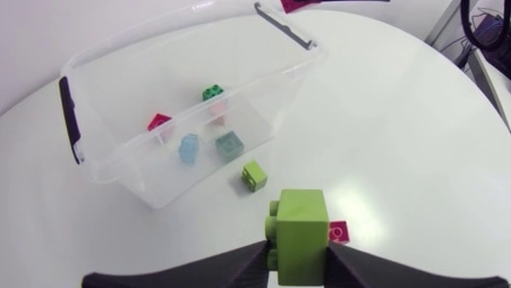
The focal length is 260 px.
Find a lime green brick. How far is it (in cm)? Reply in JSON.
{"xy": [300, 234], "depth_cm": 9.4}
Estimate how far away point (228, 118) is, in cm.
25.9
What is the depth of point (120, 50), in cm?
23.7
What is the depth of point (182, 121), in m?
0.192
